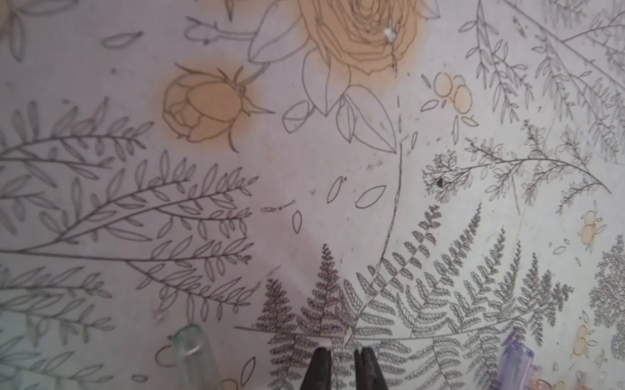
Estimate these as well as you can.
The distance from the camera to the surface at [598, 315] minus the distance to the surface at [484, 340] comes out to 2.6 centimeters.
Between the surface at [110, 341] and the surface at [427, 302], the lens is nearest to the surface at [110, 341].
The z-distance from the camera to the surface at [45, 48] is 7.3 centimeters.
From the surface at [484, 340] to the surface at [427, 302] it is 3.9 centimeters.
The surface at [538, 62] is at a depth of 11.4 centimeters.
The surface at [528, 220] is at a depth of 12.5 centimeters.
